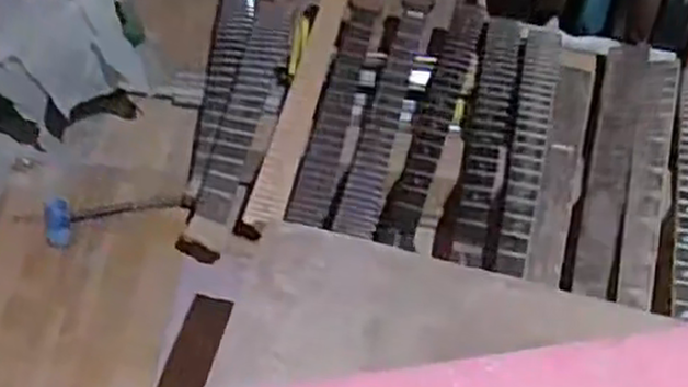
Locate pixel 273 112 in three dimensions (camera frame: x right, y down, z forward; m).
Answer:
(-0.114, -0.127, 1.334)

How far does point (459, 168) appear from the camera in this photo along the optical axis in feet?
4.205

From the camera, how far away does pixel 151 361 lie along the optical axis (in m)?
1.144

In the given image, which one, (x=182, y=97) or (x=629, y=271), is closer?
(x=629, y=271)

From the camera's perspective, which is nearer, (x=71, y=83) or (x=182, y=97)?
(x=71, y=83)

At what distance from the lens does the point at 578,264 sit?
118.2cm

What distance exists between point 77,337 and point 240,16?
0.662 metres

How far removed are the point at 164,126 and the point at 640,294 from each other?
790 mm

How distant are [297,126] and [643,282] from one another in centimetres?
56.6

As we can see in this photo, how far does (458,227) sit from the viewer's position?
1220mm

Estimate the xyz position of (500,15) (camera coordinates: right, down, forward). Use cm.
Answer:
(27.5, -31.0, 151.2)

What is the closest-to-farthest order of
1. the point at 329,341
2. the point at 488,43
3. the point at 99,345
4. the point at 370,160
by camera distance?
the point at 329,341
the point at 99,345
the point at 370,160
the point at 488,43

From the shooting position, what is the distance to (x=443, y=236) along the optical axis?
48.56 inches

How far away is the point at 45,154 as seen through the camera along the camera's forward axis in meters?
1.359

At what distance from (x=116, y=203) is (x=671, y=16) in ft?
3.091

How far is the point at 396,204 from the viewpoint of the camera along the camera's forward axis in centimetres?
125.7

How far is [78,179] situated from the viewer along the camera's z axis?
1.301 m

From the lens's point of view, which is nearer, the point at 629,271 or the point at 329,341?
the point at 329,341

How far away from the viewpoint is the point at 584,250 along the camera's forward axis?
1.196 meters

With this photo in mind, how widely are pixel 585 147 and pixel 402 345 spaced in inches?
26.94

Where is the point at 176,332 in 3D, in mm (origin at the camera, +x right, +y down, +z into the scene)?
(-243, 203, 1177)

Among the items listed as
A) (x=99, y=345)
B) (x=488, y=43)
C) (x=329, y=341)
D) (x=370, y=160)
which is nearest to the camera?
(x=329, y=341)

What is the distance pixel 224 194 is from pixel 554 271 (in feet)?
1.607
